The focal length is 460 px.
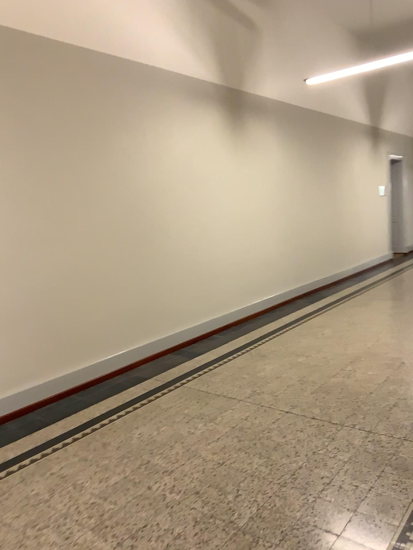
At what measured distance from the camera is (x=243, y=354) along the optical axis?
470cm

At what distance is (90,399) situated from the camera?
3.81m

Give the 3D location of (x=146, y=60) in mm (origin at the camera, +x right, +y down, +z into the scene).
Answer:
(-620, -2166, 4672)

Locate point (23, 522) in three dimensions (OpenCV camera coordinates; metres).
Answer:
(-0.93, 1.26, 2.32)

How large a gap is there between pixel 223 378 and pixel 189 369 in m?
0.42

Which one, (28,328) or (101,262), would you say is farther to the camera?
(101,262)

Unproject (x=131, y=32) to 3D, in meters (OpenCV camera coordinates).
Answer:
(-0.75, -2.37, 4.51)

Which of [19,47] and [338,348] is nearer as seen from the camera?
[19,47]

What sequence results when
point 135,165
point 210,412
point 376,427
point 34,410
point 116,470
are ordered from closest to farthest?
point 116,470, point 376,427, point 210,412, point 34,410, point 135,165

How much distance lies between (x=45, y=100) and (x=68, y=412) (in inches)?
99.3

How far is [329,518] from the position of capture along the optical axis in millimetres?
2178

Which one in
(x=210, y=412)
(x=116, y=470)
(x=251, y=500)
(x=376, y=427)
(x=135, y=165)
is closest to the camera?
(x=251, y=500)

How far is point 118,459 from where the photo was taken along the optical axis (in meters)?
2.84

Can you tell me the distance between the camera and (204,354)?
4770mm

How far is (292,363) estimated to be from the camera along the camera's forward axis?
4332mm

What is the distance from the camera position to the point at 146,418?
339 centimetres

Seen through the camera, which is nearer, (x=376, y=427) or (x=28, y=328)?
(x=376, y=427)

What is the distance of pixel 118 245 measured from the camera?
4441 mm

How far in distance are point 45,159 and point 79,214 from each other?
1.81 feet

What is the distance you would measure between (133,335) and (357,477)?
2.68 metres

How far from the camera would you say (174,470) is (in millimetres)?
2672

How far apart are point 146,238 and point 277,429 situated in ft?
8.00

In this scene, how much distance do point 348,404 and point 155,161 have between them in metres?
3.02
